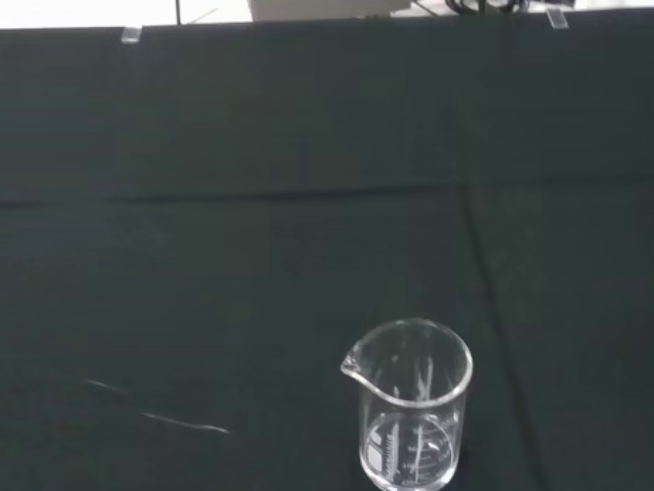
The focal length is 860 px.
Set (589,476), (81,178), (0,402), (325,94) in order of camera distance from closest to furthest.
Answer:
(589,476)
(0,402)
(81,178)
(325,94)

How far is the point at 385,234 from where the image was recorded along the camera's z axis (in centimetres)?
74.3

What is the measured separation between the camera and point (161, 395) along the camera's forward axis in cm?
61.7

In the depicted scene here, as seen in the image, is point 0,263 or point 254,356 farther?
point 0,263

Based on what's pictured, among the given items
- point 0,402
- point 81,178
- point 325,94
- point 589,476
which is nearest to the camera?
point 589,476

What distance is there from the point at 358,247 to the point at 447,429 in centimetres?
25.1

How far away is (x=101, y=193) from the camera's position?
2.619 ft

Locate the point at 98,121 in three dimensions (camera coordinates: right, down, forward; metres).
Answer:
(-0.229, -0.125, 0.889)

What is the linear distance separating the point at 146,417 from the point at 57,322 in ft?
0.409

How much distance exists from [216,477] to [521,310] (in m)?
0.266

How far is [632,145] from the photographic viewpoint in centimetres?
83.4

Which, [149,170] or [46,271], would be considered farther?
[149,170]

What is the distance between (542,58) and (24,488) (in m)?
0.695

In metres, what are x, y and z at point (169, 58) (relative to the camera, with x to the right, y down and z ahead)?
(-0.176, -0.209, 0.984)

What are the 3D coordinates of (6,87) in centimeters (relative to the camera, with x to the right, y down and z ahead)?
(-33.9, -16.8, 94.4)

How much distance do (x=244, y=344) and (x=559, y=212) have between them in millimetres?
306

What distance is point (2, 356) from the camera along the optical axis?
0.650 m

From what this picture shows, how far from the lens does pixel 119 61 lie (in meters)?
0.981

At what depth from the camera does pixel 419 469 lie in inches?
20.62

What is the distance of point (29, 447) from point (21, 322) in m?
0.121

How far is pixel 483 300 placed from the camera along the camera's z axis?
0.679 metres

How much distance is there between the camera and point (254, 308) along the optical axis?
26.74 inches

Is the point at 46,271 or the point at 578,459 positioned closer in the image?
the point at 578,459
